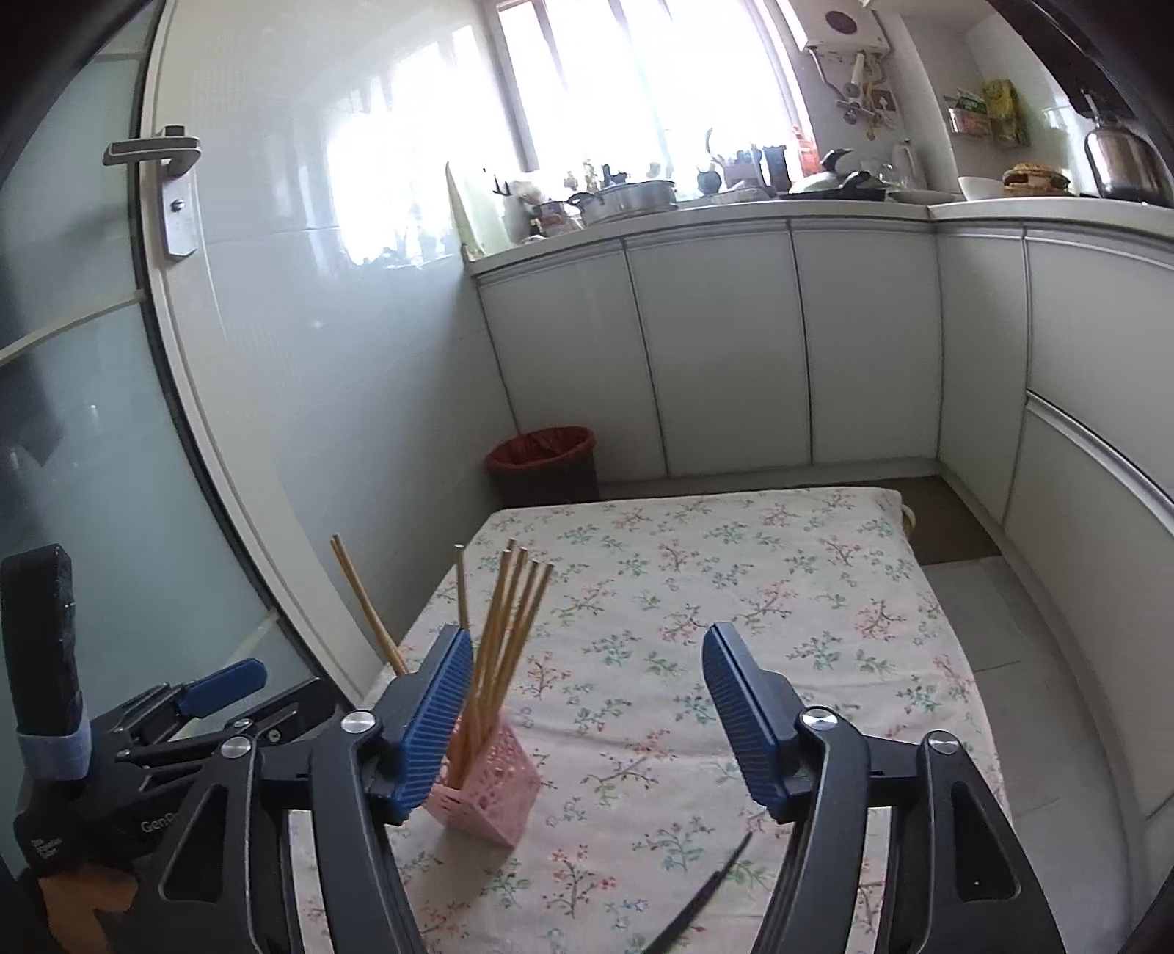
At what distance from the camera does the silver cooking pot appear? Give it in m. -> 0.90
